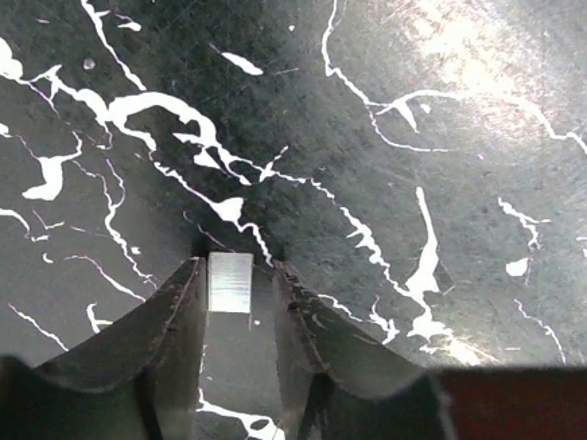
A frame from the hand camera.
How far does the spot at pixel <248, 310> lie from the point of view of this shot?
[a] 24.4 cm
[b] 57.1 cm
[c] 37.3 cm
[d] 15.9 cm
[d]
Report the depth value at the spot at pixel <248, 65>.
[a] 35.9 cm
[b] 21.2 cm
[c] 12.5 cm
[c]
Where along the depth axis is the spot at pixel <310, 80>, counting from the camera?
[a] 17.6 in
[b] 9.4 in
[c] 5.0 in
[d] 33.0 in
[c]
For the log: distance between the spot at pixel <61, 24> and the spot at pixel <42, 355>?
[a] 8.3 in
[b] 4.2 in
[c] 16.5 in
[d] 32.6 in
[b]
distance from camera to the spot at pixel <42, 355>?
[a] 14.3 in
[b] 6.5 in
[b]
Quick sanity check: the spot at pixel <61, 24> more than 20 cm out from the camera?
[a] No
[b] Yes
[a]
